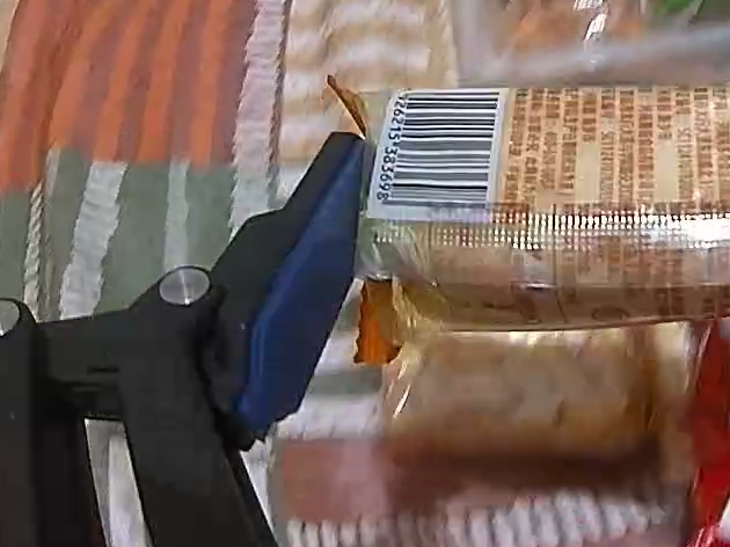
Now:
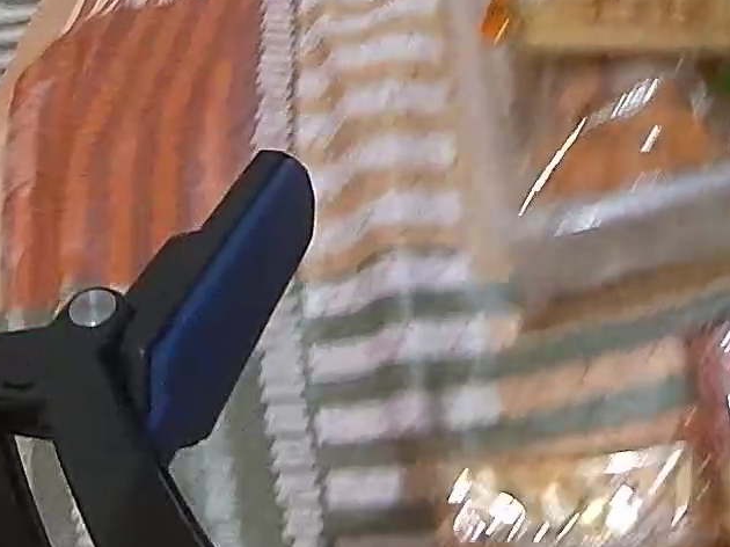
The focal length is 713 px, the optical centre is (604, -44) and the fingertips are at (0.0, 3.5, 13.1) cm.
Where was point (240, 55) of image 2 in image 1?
out of view
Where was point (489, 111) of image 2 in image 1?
[464, 23]
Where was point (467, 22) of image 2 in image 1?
out of view
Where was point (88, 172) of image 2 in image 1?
[85, 66]
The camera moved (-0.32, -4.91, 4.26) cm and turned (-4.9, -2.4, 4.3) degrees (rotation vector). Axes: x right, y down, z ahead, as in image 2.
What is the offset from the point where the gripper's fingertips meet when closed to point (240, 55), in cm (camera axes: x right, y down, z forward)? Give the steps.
Match in image 1: out of view, so can't triangulate
Estimated depth ≈ 29.4 cm
Right of the camera ≈ -16.7 cm
Down from the camera ≈ 4.5 cm
Offset = (right, down, depth) - fingertips = (-16.7, 4.5, 29.4) - (0.0, 3.5, 13.1) = (-16.7, 1.0, 16.3) cm
Between the fingers? no
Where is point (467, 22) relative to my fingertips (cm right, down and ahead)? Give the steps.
Match in image 1: out of view, so can't triangulate
Estimated depth ≈ 20.7 cm
Right of the camera = (x - centre x) · depth / focal length = (467 - 604) · 20.7 / 713 = -4.0 cm
Down from the camera = (y - centre y) · depth / focal length = (22 - (-44)) · 20.7 / 713 = 1.9 cm
Offset = (right, down, depth) - fingertips = (-4.0, 1.9, 20.7) - (0.0, 3.5, 13.1) = (-4.0, -1.6, 7.6) cm
Between the fingers? no
